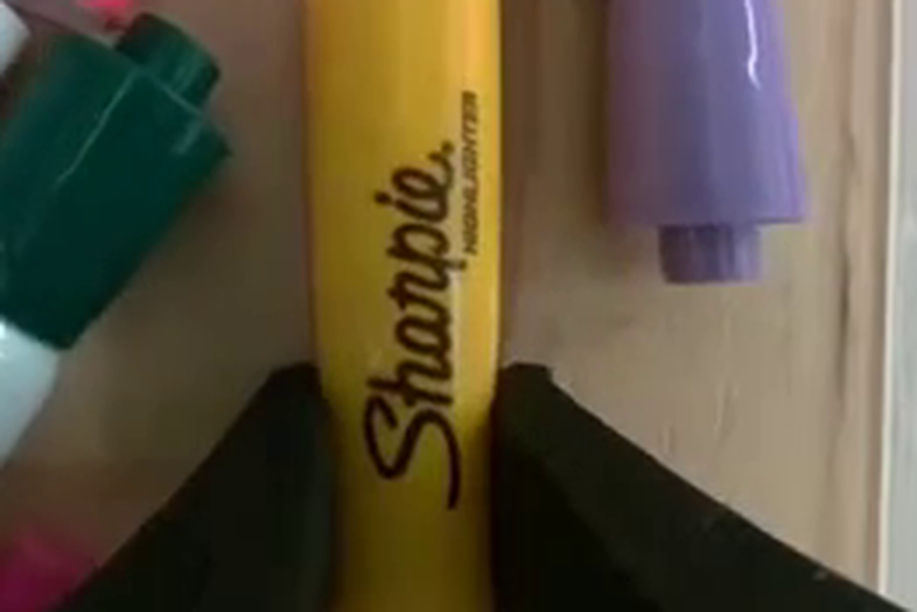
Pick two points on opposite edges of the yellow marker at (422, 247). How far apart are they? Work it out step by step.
Actual size ≈ 1.6 cm
Endpoints: (310, 249), (502, 247)
Apparent size = √((502 - 310)² + (249 - 247)²) = 192 px
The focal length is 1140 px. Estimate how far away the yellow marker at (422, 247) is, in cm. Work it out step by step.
Depth = focal length × actual size / apparent size = 1140 × 1.6 / 192 = 9.5 cm
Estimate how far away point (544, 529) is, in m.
0.083
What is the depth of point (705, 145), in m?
0.102
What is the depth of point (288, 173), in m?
0.106
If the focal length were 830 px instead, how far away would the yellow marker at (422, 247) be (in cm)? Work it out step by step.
Depth = focal length × actual size / apparent size = 830 × 1.6 / 192 = 6.9 cm
